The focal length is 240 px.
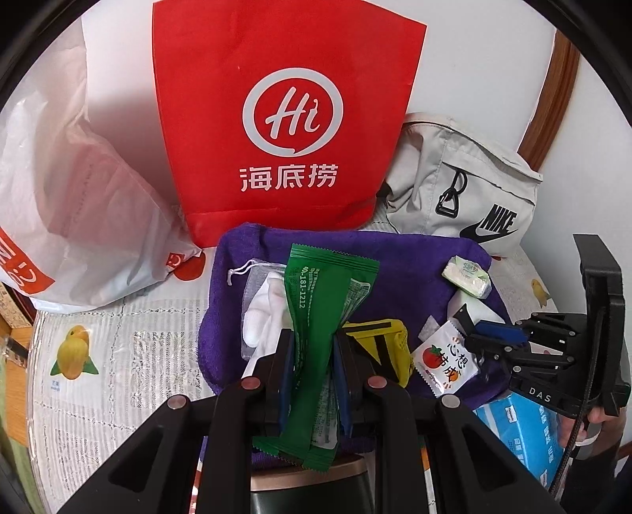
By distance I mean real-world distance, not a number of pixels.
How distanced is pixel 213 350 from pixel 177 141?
175 mm

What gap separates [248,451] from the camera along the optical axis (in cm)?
5.3

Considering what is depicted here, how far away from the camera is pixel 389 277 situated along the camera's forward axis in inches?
10.84

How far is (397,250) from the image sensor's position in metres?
0.28

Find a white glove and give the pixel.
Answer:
(268,312)

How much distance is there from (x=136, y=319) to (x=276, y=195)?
0.20 meters

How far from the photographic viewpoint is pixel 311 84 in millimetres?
149

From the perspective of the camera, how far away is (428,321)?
238mm

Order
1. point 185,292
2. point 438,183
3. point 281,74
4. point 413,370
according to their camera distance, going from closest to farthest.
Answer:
point 281,74
point 413,370
point 185,292
point 438,183

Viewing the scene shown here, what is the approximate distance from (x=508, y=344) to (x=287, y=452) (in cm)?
19.0

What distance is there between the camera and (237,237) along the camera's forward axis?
22.8 cm

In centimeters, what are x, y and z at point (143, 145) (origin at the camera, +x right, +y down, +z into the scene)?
(-21.5, -16.5, 22.3)

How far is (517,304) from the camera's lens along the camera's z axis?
291 millimetres

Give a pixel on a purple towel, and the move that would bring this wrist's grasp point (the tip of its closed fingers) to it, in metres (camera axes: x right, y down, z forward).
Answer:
(402,269), offset (0.112, -0.041, 0.154)

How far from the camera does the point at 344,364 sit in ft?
0.30

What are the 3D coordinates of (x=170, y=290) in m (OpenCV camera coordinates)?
(-0.153, 0.017, 0.230)

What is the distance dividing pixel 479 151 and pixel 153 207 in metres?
0.39

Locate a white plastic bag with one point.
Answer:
(79, 205)

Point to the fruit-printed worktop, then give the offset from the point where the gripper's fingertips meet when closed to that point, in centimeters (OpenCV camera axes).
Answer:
[118, 348], offset (-19.5, 4.0, 4.9)

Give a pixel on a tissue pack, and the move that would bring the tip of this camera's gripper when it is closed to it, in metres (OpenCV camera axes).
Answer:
(467, 274), offset (0.168, -0.035, 0.093)

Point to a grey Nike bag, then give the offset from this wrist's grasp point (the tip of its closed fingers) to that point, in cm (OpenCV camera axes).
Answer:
(466, 189), offset (19.9, -14.3, 12.2)

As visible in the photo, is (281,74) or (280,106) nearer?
(281,74)

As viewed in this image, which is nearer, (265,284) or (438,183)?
(265,284)
